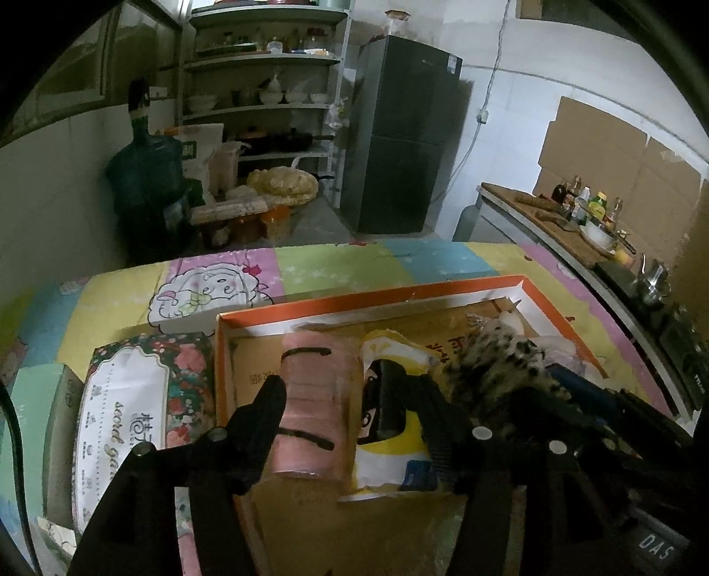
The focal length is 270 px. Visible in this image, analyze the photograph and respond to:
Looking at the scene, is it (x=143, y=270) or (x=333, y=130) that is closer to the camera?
(x=143, y=270)

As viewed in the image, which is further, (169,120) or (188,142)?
(169,120)

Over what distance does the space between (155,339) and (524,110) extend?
1877mm

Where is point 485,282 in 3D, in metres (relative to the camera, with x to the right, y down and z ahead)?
(0.127, -0.026, 0.238)

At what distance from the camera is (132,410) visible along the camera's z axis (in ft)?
0.28

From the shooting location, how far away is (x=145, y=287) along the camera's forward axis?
221 millimetres

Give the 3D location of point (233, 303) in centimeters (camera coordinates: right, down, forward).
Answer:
(-10.2, -0.6, 22.0)

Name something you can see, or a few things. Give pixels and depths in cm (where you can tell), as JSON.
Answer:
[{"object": "pink wrapped roll", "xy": [314, 398], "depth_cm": 14.3}, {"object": "green pack", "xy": [31, 398]}, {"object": "floral tissue pack", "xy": [129, 407], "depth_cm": 8.5}, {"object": "yellow packet", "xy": [390, 354], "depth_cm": 16.0}, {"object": "orange-rimmed cardboard box", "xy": [399, 297], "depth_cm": 21.0}]

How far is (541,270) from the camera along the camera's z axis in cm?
34.6

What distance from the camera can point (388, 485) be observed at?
4.15 inches

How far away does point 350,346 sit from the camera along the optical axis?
7.41 inches

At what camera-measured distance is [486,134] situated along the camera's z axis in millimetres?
1377

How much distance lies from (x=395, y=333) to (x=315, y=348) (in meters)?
0.05

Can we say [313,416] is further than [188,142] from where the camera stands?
No

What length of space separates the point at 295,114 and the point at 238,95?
17.70 inches

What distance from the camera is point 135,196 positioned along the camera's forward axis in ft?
1.84

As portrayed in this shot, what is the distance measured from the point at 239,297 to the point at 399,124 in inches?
66.97

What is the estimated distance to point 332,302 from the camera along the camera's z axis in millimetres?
191
